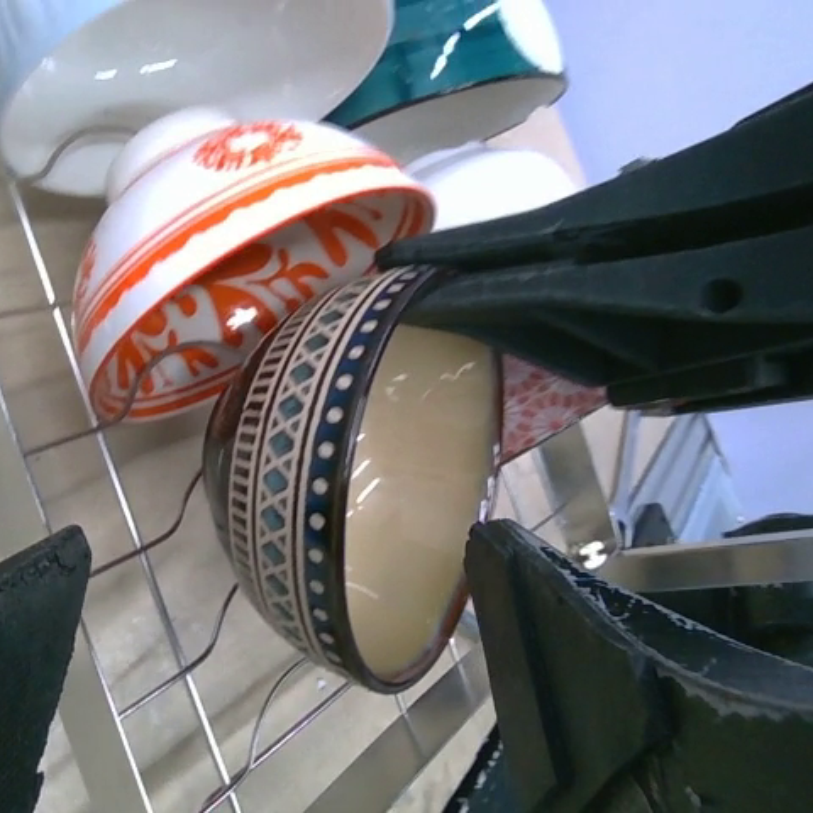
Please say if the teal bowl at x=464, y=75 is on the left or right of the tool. right
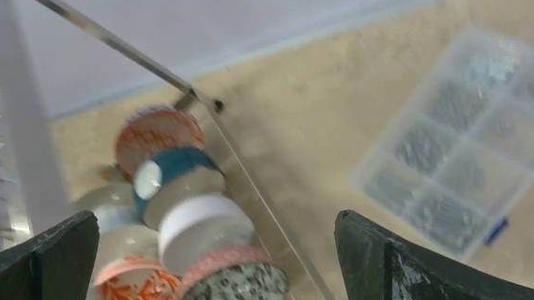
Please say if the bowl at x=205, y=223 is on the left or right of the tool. left
